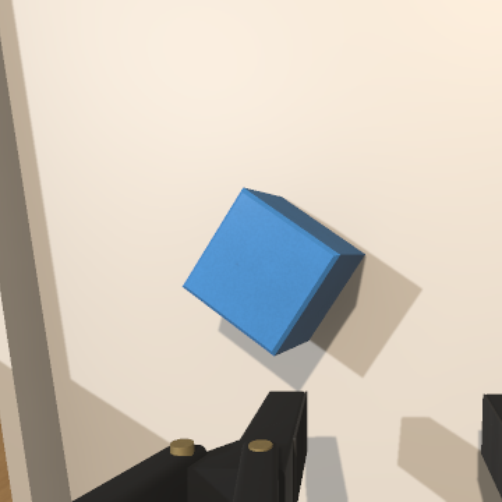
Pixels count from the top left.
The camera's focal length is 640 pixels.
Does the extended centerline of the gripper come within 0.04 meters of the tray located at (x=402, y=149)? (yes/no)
no
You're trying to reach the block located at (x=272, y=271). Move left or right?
left
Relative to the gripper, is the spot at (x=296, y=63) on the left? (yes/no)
yes
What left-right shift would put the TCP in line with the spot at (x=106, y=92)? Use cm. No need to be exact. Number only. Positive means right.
-10
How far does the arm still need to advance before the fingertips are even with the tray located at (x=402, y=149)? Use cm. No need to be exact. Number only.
5
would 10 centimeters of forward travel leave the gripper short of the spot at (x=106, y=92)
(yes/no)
no
